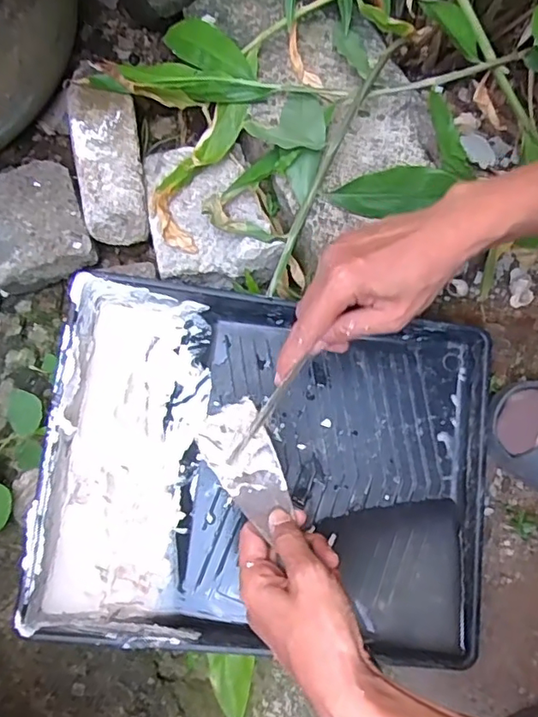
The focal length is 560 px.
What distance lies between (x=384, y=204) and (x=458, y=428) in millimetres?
208

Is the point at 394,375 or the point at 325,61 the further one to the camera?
the point at 325,61

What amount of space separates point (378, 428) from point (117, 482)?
0.232 meters

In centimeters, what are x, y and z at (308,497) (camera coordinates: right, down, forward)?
(3.4, 12.0, 48.3)

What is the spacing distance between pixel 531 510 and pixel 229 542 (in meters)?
0.279

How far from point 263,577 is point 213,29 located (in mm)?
509

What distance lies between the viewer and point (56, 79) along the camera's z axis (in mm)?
574

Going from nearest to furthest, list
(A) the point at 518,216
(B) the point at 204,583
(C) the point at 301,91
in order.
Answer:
(A) the point at 518,216 → (B) the point at 204,583 → (C) the point at 301,91

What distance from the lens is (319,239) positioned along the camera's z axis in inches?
19.33

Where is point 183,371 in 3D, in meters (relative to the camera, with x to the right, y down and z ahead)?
(-0.078, 0.012, 0.510)

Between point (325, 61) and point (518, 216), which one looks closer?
point (518, 216)

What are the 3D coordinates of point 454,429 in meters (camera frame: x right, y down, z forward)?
(0.165, 0.063, 0.499)

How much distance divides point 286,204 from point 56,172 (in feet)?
0.803

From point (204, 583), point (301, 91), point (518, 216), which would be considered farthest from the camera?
point (301, 91)

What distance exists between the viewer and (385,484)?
1.604 feet

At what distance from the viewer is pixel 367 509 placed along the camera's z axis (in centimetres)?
48.5

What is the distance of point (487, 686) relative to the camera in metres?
0.469

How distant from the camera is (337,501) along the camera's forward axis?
48.5 cm

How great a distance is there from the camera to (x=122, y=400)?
49.4 centimetres

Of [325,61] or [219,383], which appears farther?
[325,61]

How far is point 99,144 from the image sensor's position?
21.24 inches

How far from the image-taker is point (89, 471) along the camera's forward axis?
0.473 meters

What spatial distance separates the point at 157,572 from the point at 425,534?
0.755 ft
